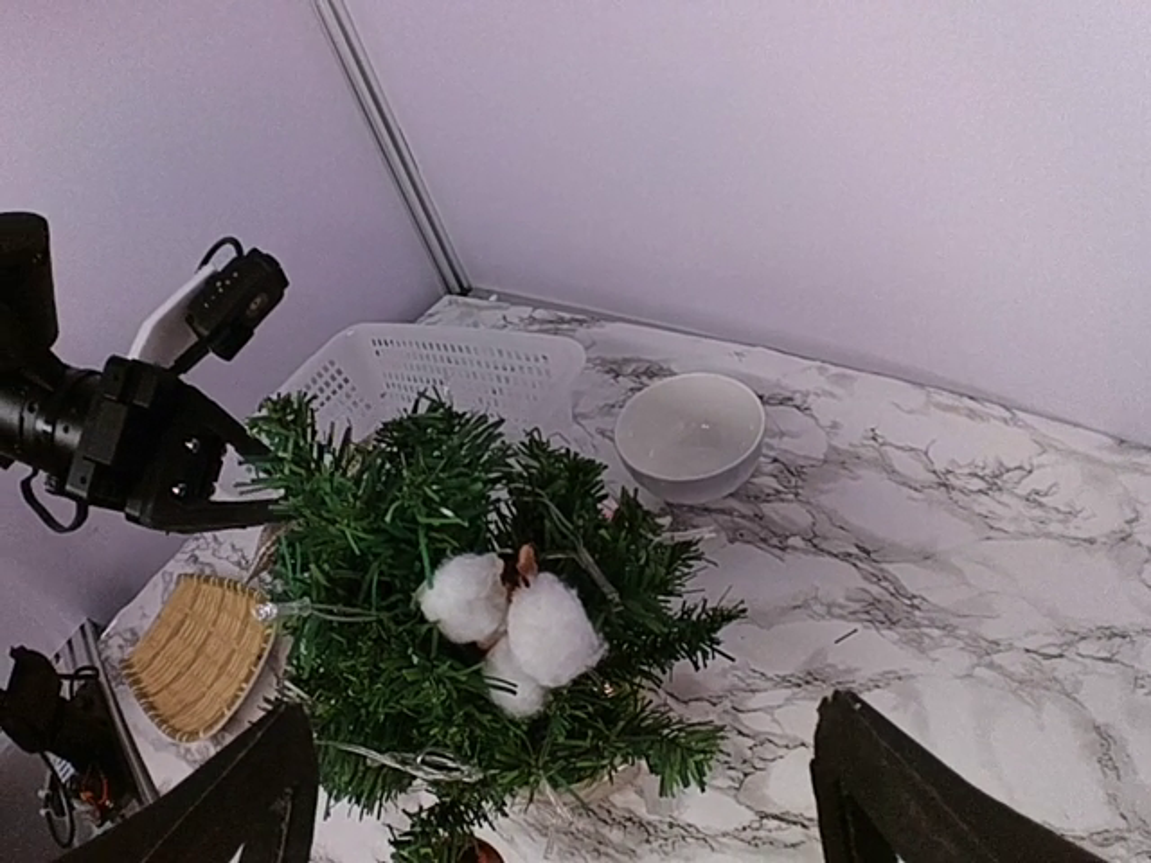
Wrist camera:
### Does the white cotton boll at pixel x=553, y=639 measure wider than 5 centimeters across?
nope

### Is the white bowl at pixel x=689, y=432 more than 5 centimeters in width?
yep

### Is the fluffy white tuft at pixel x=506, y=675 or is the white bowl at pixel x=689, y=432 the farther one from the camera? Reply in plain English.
Of the fluffy white tuft at pixel x=506, y=675 and the white bowl at pixel x=689, y=432, the one sitting further away is the white bowl.

